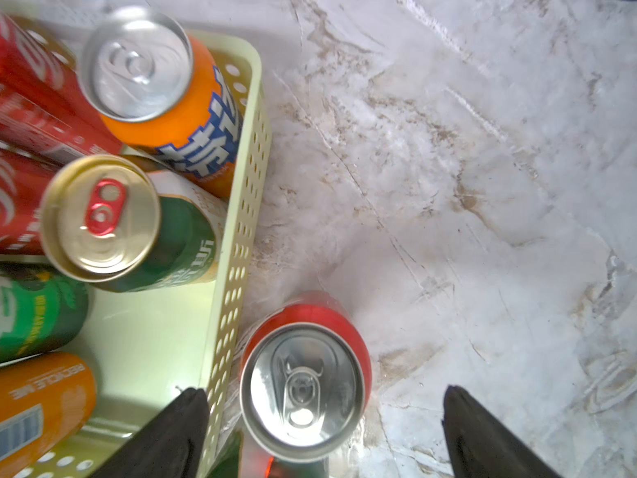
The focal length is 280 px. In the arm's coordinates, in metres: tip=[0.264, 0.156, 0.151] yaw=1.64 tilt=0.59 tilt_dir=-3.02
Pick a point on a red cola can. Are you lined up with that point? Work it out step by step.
Red cola can: pixel (307, 365)
Going straight down, the gripper lands at: (329, 374)
Gap right in the image: about -0.010 m
Gap up in the image: about 0.004 m
Image right, in the arm's axes = (cos(yaw), sin(yaw)) = (cos(1.64), sin(1.64)) = (-0.069, 0.998)
Image up, in the arm's axes = (-sin(yaw), cos(yaw)) = (-0.998, -0.069)
Move = gap right * image right + gap up * image up = -0.010 * (-0.069, 0.998) + 0.004 * (-0.998, -0.069) = (-0.003, -0.010) m
Goal = tip + move = (0.264, 0.156) + (-0.003, -0.010) = (0.261, 0.146) m
Distance to move = sqrt((-0.003)^2 + (-0.010)^2) = 0.010 m
Lined up (within 0.02 m)? 0.010 < 0.02, so yes
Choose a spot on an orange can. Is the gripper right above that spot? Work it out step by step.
Orange can: pixel (152, 80)
Going straight down, the gripper lands at: (329, 374)
Gap right in the image: about -0.084 m
Gap up in the image: about 0.126 m
Image right, in the arm's axes = (cos(yaw), sin(yaw)) = (cos(1.64), sin(1.64)) = (-0.069, 0.998)
Image up, in the arm's axes = (-sin(yaw), cos(yaw)) = (-0.998, -0.069)
Move = gap right * image right + gap up * image up = -0.084 * (-0.069, 0.998) + 0.126 * (-0.998, -0.069) = (-0.120, -0.093) m
Goal = tip + move = (0.264, 0.156) + (-0.120, -0.093) = (0.144, 0.063) m
Distance to move = sqrt((-0.120)^2 + (-0.093)^2) = 0.152 m
Lined up (within 0.02 m)? 0.152 >= 0.02, so no
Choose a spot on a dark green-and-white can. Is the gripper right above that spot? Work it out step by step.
Dark green-and-white can: pixel (133, 226)
Going straight down, the gripper lands at: (329, 374)
Gap right in the image: about -0.089 m
Gap up in the image: about 0.060 m
Image right, in the arm's axes = (cos(yaw), sin(yaw)) = (cos(1.64), sin(1.64)) = (-0.069, 0.998)
Image up, in the arm's axes = (-sin(yaw), cos(yaw)) = (-0.998, -0.069)
Move = gap right * image right + gap up * image up = -0.089 * (-0.069, 0.998) + 0.060 * (-0.998, -0.069) = (-0.054, -0.093) m
Goal = tip + move = (0.264, 0.156) + (-0.054, -0.093) = (0.210, 0.063) m
Distance to move = sqrt((-0.054)^2 + (-0.093)^2) = 0.108 m
Lined up (within 0.02 m)? 0.108 >= 0.02, so no
